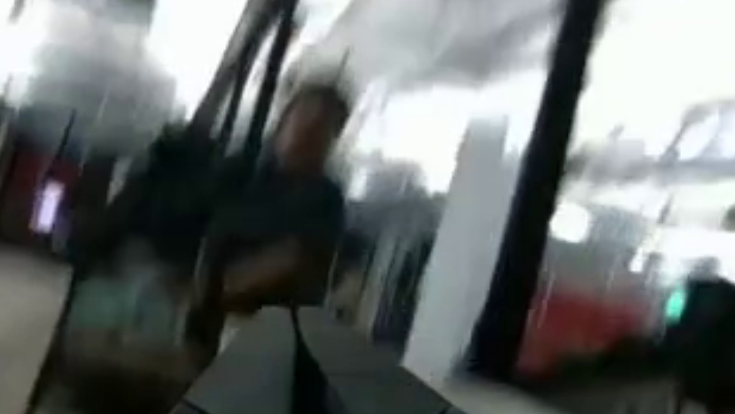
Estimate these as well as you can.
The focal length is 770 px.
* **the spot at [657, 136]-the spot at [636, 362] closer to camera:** The spot at [636, 362]
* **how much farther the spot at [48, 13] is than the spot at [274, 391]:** 3.98 m
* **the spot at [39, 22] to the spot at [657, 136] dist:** 3.44 m
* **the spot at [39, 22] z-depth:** 4.04 m
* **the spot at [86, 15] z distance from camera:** 4.12 m
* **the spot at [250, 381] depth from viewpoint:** 0.08 m
